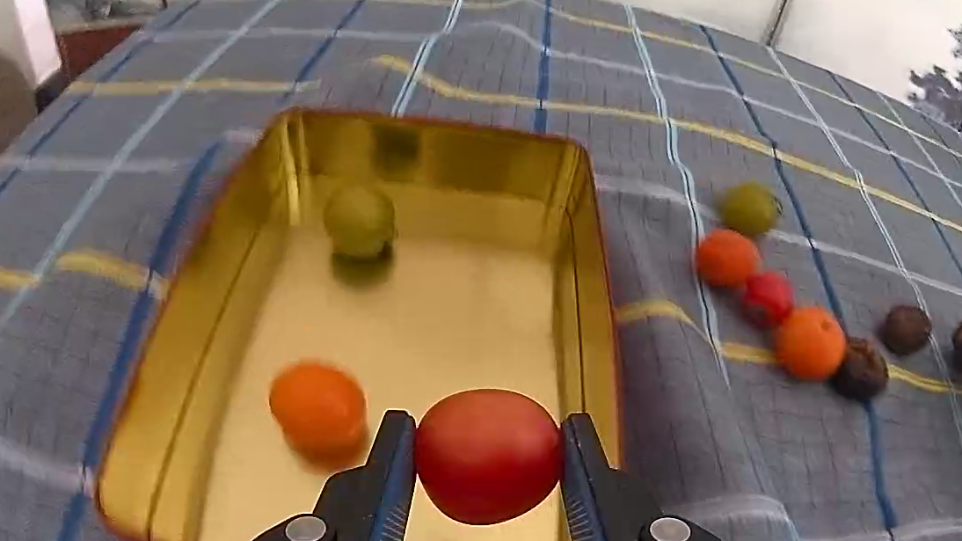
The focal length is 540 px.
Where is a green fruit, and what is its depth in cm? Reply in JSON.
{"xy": [357, 212], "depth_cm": 25.9}
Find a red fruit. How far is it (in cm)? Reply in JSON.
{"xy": [768, 299], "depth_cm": 26.7}
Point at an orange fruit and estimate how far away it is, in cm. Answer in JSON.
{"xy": [812, 343], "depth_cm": 24.1}
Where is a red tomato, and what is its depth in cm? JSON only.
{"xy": [489, 458], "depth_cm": 10.5}
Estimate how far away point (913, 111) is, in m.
0.616
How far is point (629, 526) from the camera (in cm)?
7.9
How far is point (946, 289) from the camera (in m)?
0.335
